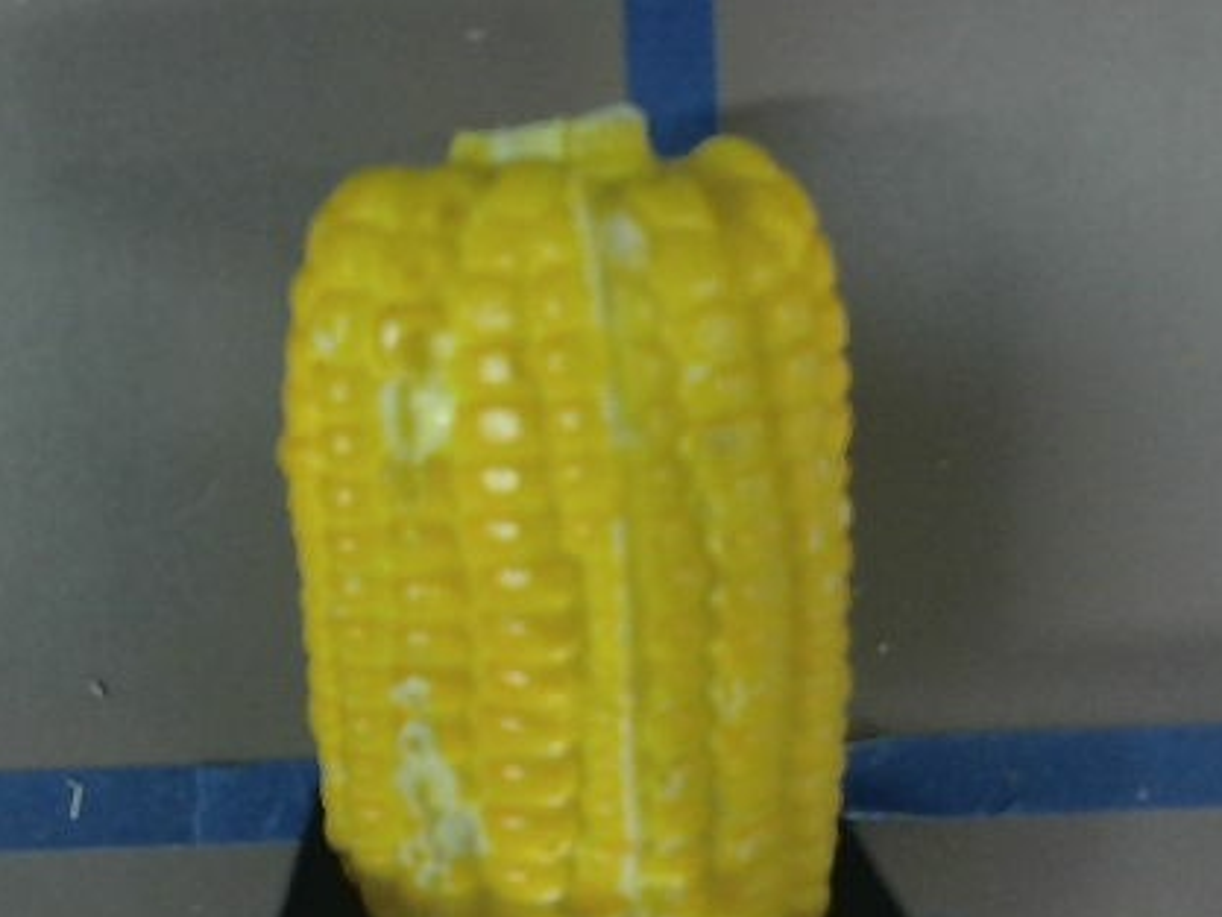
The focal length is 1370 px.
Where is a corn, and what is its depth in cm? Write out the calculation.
Location: (567, 417)
Edges: (303, 588), (845, 588)
Apparent size = 845 - 303 = 542 px
True size ≈ 4.9 cm
Depth = focal length * true size / apparent size = 1370 * 4.9 / 542 = 12.4 cm
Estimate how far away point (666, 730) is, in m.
0.118
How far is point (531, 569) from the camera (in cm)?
11.6
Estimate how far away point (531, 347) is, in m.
0.114
